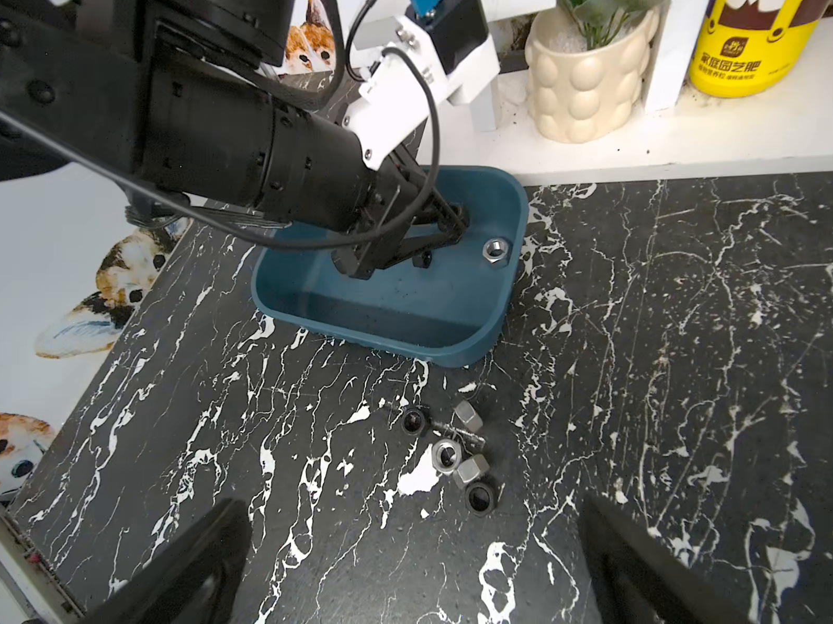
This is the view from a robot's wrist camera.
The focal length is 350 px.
Looking at a see-through print of this image from behind, is the yellow jar at pixel (x=756, y=30) to the right or left of the black nut at pixel (x=414, y=422)?
[1] left [2] right
[1] left
Cropping slivers off the image's upper edge, which object is lost sooner, the yellow jar at pixel (x=756, y=30) or the silver nut at pixel (x=466, y=413)?
[1] the silver nut [2] the yellow jar
[2] the yellow jar
If the black nut at pixel (x=414, y=422) and the yellow jar at pixel (x=756, y=30) traded places, would the black nut at pixel (x=414, y=422) then be on the left or right of the yellow jar at pixel (x=756, y=30) in the photo?
[1] left [2] right
[2] right
In a top-to-bottom list of what's in the photo, would the yellow jar at pixel (x=756, y=30) be placed after the black nut at pixel (x=414, y=422)?
[1] no [2] yes
[1] no
